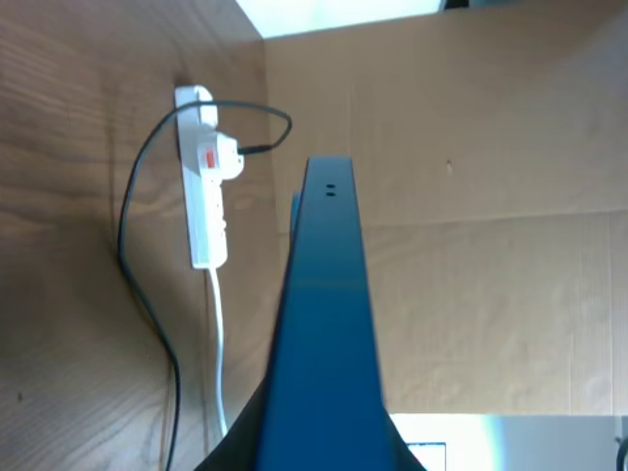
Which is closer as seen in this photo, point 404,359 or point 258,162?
point 258,162

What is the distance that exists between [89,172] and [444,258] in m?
0.699

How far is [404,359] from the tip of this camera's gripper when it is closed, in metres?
0.862

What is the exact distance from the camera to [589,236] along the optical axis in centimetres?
79.7

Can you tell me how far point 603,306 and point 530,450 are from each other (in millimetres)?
3003

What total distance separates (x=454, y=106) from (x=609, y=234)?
1.249 feet

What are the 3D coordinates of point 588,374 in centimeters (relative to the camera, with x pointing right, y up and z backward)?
(54.3, -27.6, -82.5)

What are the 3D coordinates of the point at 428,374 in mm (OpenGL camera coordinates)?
(243, -296, -896)

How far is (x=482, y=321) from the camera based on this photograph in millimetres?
859

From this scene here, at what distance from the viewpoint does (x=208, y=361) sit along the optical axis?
1.716 feet

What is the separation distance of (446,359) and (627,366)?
340 mm

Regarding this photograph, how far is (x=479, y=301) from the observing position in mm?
856

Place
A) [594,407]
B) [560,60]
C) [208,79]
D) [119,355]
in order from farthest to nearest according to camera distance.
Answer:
[594,407] → [560,60] → [208,79] → [119,355]

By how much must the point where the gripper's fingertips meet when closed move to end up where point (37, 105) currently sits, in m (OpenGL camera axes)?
(-0.180, 0.118, -0.181)

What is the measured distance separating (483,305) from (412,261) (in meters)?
0.167

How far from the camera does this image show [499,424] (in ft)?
10.489

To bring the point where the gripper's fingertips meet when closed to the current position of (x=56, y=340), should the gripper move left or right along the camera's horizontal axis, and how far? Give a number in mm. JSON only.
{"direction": "left", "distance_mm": 171}

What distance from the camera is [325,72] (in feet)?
2.865

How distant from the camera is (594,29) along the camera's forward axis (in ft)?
2.505

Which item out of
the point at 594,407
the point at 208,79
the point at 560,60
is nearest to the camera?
the point at 208,79

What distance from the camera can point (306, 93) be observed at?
886 millimetres

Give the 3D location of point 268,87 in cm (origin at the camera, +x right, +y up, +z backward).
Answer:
(-9.5, 31.5, -90.2)

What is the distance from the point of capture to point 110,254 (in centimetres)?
34.5

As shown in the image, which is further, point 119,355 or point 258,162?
point 258,162

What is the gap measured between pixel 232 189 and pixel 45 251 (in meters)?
0.385

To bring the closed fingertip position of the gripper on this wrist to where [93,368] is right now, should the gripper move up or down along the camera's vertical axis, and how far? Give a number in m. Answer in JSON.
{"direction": "down", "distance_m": 0.065}

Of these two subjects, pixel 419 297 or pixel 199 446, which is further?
pixel 419 297
